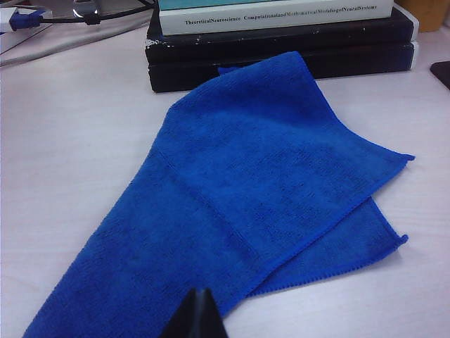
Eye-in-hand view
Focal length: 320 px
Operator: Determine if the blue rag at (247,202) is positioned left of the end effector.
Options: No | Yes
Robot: No
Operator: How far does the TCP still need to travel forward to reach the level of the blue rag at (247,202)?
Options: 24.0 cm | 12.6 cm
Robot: 12.6 cm
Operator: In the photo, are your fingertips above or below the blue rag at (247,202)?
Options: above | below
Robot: below
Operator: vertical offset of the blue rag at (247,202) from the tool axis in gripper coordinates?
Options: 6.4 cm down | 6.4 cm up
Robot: 6.4 cm down
